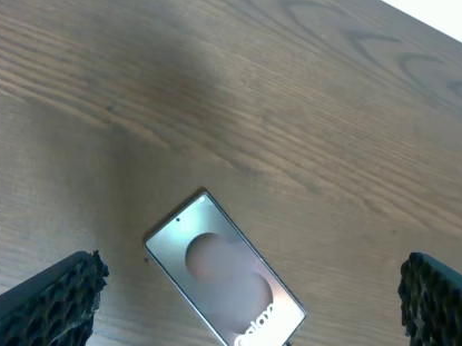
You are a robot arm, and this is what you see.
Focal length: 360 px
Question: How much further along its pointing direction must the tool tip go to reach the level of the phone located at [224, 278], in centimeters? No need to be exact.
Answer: 18 cm

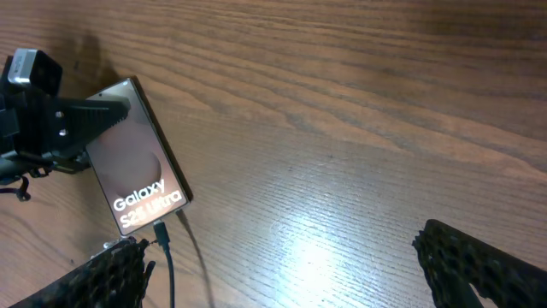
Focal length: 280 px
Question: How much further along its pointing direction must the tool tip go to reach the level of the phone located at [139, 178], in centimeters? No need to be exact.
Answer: 19 cm

